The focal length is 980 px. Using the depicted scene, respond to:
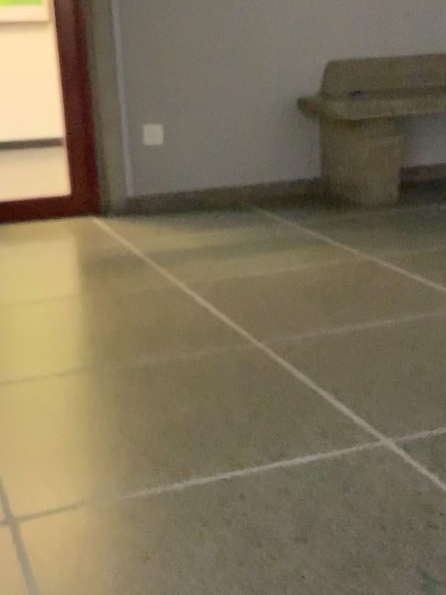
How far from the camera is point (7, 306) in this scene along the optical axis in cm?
291

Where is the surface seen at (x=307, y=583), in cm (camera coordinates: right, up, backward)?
(12, -42, -144)

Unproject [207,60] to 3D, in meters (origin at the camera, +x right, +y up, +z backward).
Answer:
(-0.07, 1.06, -4.36)

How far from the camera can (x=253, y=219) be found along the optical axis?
4056mm

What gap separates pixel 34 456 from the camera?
190 centimetres

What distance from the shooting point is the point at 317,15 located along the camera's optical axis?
447 centimetres

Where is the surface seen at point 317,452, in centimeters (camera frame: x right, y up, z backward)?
(18, -29, -186)

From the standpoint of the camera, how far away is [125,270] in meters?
3.29

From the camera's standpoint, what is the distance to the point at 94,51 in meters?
4.21

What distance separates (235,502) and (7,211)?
2916 mm

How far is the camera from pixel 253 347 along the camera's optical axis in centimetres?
247

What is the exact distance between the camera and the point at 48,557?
5.04 ft

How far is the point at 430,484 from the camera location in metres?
1.71
